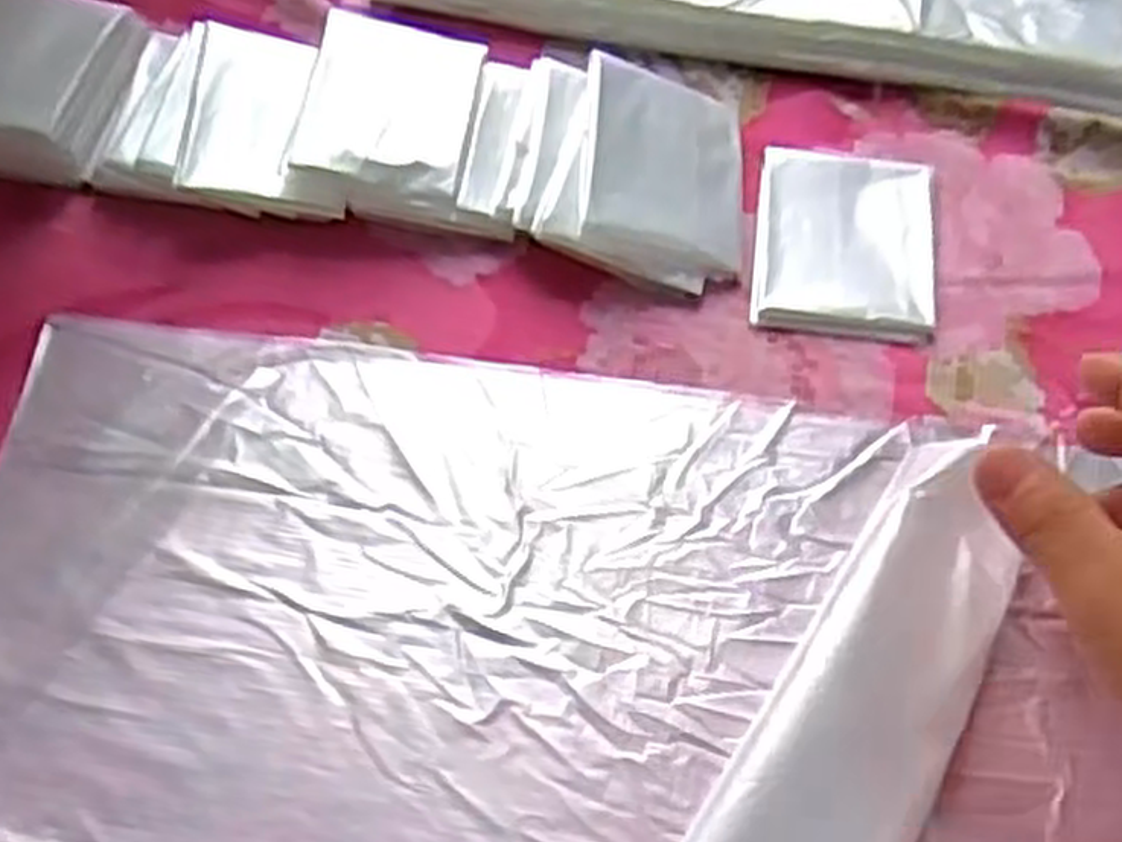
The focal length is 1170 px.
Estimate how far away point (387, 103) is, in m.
0.446
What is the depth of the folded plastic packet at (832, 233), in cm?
43.4
